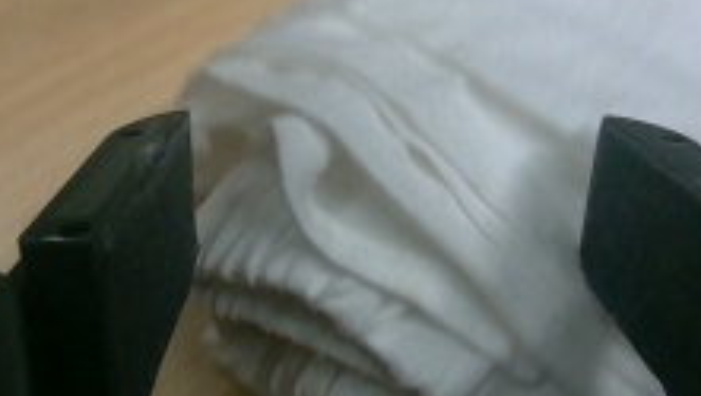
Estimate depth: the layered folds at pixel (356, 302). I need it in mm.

99 millimetres

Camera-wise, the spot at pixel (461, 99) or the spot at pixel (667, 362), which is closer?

the spot at pixel (667, 362)

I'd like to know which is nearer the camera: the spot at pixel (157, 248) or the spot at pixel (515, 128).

the spot at pixel (157, 248)

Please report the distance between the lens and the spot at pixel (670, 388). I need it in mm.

84 millimetres

